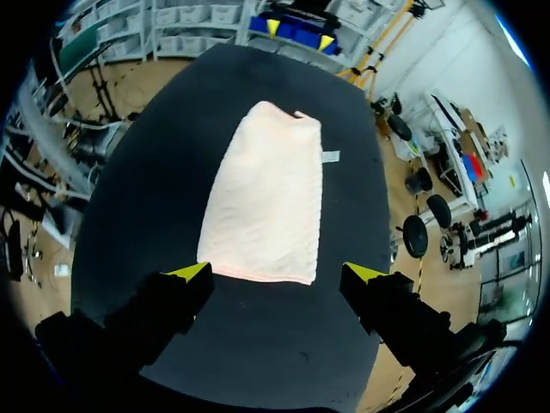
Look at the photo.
(1) Please compare the point at (192, 277) and the point at (270, 212) and say which is nearer to the camera.
[A] the point at (192, 277)
[B] the point at (270, 212)
Solution: A
(2) If I'm looking through this camera, how far away is the point at (248, 80)?
[A] 18 inches
[B] 28 inches
[C] 46 inches
Solution: A
(3) Which is the more faraway one, the point at (293, 246) or the point at (373, 148)?
[A] the point at (293, 246)
[B] the point at (373, 148)
Solution: B
(4) Please tell me the depth of the point at (314, 274) as seen from the camera.
[A] 11 inches
[B] 3 inches
[C] 6 inches
Solution: A
(5) Q: distance between the point at (192, 277) and the point at (270, 212)?
[A] 9 inches
[B] 5 inches
[C] 14 inches
Solution: A
